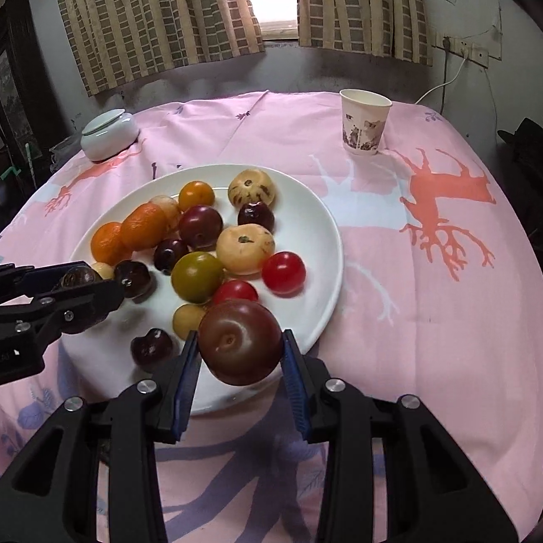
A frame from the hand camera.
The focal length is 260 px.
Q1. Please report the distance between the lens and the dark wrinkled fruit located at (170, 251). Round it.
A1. I'd estimate 21 centimetres.

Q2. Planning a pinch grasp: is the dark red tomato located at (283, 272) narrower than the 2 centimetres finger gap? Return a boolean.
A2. False

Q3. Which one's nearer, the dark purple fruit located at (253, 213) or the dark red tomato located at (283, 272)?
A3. It looks like the dark red tomato is nearer.

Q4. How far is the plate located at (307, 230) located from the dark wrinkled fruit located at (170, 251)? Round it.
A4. About 12 centimetres.

